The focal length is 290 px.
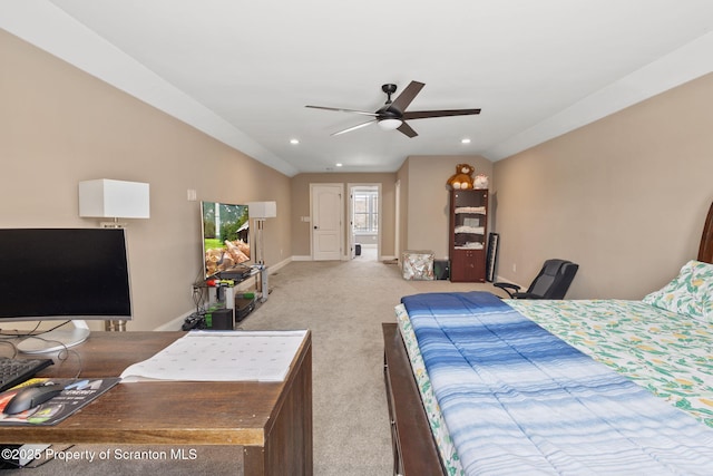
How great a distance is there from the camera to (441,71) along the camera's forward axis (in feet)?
8.34

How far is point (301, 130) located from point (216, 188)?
146cm

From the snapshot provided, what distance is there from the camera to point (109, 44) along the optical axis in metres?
2.12

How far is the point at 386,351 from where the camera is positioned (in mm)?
1882

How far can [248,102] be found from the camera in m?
3.18

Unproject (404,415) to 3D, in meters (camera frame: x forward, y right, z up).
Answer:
(1.24, 0.21, -0.76)

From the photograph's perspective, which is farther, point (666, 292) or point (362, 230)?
point (362, 230)

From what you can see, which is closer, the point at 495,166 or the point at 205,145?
the point at 205,145

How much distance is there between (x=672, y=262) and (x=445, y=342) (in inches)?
96.8

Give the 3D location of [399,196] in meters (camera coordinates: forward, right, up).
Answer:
(7.41, 1.10, 1.06)

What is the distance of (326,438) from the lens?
168cm

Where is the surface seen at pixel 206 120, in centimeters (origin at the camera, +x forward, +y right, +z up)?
(346, -180, 141)

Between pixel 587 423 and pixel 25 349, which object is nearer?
pixel 587 423

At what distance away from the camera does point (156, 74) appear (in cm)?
258

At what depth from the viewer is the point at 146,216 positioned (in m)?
2.15

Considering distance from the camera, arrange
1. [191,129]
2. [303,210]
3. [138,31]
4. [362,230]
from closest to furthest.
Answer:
[138,31] → [191,129] → [303,210] → [362,230]

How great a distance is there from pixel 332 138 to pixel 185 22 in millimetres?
2820

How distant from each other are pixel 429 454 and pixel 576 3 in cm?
253

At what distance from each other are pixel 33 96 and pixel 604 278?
5.02m

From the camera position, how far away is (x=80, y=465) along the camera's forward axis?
4.75 feet

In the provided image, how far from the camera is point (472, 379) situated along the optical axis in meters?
1.08

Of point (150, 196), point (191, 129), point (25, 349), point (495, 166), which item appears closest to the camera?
point (25, 349)

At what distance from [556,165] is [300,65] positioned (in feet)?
11.6
